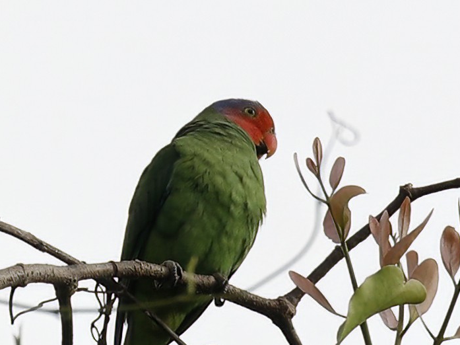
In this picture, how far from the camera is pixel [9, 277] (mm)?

792

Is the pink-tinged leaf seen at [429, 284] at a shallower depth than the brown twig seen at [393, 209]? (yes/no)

Yes

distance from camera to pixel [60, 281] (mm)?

842

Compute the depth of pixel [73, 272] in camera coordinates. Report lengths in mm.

858

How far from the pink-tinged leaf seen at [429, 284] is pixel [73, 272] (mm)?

254

